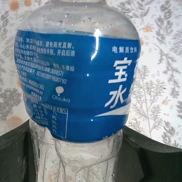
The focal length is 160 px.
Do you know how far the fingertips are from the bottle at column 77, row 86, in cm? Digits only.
9.1
